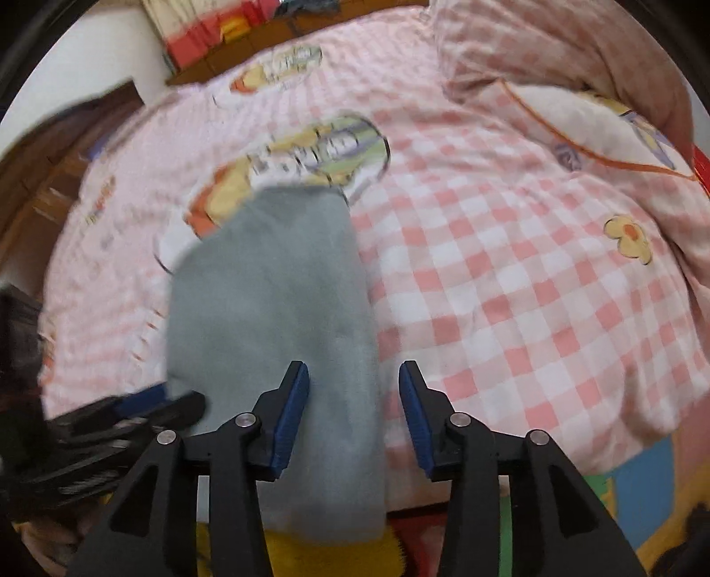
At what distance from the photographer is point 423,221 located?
0.19 meters

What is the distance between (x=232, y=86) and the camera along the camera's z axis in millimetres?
561

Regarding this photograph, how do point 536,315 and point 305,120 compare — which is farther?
point 305,120

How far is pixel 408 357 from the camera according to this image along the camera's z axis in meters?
0.14

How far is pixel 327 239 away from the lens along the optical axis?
16.4 cm

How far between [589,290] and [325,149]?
29.8 centimetres

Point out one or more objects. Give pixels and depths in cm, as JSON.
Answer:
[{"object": "pink checked duvet", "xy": [510, 275], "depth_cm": 15.4}]

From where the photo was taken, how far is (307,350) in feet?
0.45

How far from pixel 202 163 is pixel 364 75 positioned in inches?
13.95

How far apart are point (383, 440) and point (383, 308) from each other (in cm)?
7.3

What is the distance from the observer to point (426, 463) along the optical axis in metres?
0.07

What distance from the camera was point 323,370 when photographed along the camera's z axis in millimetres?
131

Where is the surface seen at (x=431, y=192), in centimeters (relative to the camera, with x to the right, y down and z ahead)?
(6.1, -8.7, 20.7)

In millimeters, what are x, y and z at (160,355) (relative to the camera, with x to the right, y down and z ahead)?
(-175, 51, 195)

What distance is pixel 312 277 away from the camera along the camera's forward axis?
6.07 inches

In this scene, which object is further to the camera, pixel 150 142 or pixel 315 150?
pixel 150 142

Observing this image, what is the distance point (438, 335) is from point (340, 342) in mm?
56

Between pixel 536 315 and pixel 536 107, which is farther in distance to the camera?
pixel 536 107
